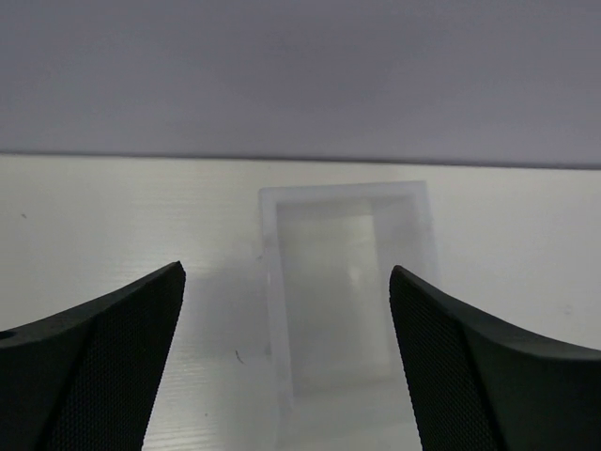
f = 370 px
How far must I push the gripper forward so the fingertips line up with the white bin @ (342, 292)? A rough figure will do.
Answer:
7 cm forward.
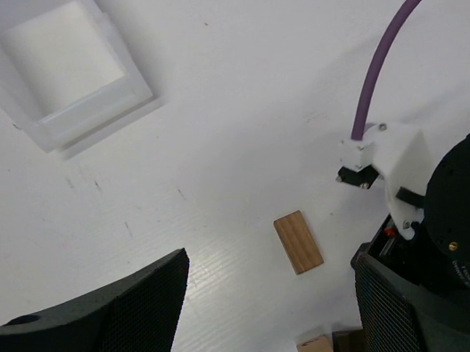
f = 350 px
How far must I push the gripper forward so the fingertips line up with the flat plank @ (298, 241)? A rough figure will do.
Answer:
12 cm forward.
